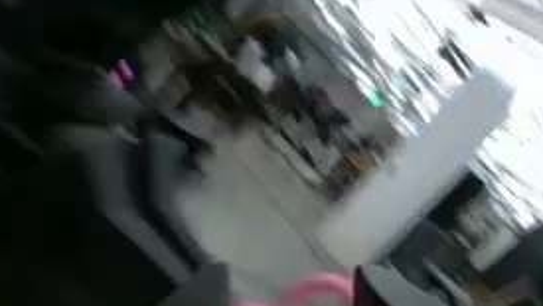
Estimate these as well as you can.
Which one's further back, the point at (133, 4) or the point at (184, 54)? the point at (184, 54)
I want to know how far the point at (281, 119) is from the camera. 5.5 m
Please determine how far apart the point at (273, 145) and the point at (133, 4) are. 5.4 m
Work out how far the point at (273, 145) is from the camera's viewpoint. 5.6 m
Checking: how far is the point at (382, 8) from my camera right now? 5.2 m
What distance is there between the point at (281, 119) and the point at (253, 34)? 0.8 m
